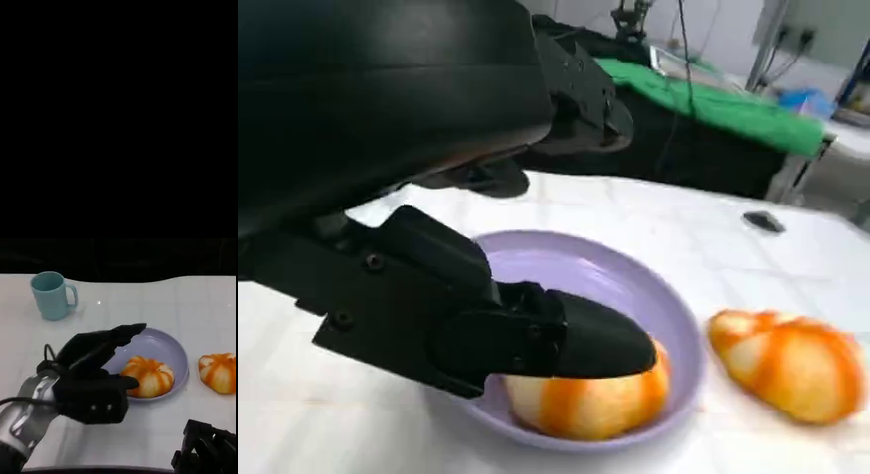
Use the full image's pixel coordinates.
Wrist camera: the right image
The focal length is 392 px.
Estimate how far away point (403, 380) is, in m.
0.23
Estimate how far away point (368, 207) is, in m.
0.38
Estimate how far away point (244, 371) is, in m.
0.21
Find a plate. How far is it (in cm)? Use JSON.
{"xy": [574, 271], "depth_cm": 34.3}
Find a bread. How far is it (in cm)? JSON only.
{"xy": [584, 400], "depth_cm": 19.4}
